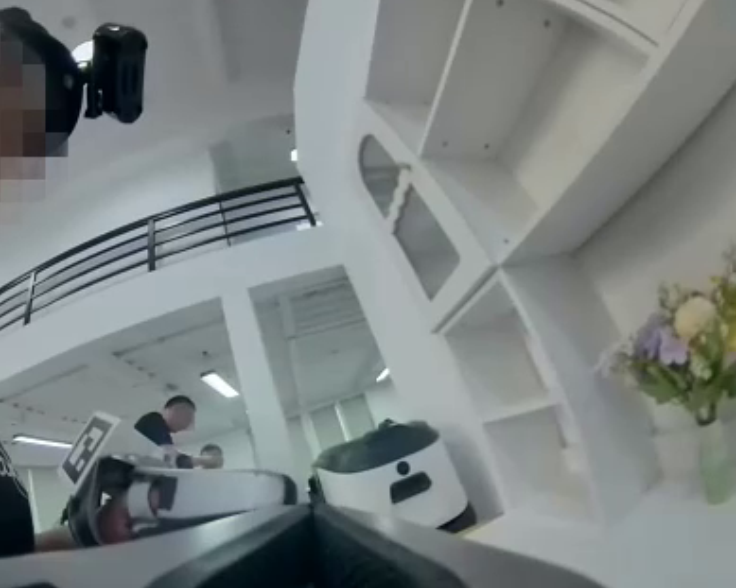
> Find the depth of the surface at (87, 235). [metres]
Roughly 2.483 metres.
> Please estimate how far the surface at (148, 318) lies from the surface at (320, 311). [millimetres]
Roughly 1820 millimetres.
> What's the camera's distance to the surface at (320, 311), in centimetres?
Roughly 319.4 centimetres.
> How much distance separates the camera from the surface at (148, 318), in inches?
Roughly 67.7 inches.
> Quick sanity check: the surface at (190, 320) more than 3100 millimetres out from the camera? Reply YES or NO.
NO.
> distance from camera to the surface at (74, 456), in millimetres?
Roughly 118 millimetres.
